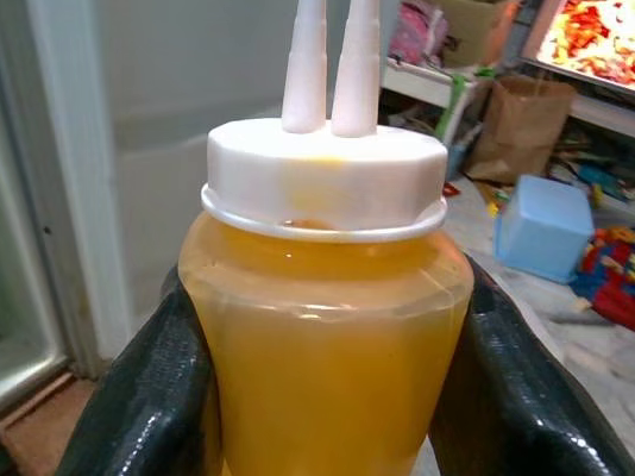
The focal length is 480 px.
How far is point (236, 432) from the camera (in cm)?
7.0
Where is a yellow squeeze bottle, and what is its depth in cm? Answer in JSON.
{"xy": [324, 277], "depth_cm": 6.1}
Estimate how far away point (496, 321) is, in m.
0.07
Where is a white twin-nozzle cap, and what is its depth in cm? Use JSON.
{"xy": [300, 175], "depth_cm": 5.8}
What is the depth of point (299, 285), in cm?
6.1
